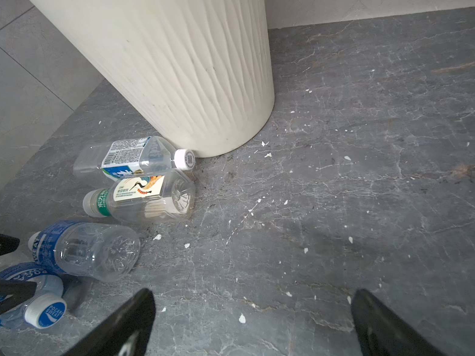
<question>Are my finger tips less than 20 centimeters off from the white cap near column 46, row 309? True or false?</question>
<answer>false</answer>
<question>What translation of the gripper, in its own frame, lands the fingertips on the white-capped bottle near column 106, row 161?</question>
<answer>21.6 centimeters left, then 2.6 centimeters down, then 22.4 centimeters forward</answer>
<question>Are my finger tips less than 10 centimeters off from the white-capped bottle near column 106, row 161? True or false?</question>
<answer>false</answer>
